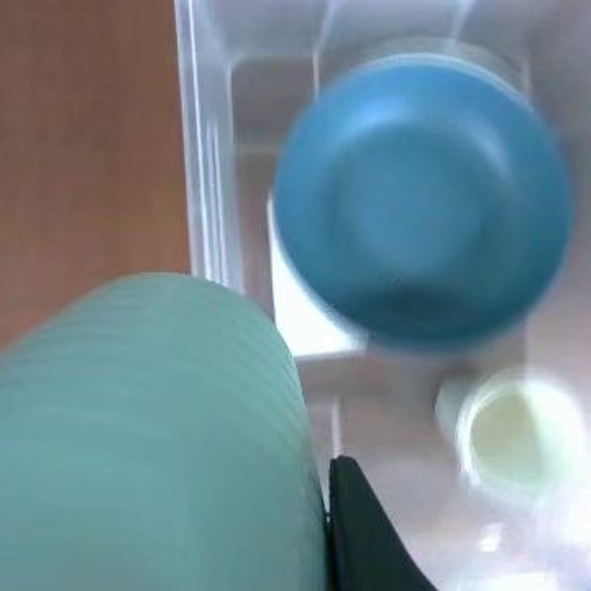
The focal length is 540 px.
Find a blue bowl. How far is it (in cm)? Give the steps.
Location: (424, 187)
Opposite edges: (306, 112), (543, 290)
Apparent span = sqrt((543 - 306)^2 + (290 - 112)^2) = 296 px
Real span: about 20.2 cm
Distance from the camera = focal length * real span / apparent span = 540 * 20.2 / 296 = 36.9 cm
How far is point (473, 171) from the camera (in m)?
0.397
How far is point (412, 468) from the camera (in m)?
0.439
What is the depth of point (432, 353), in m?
0.367
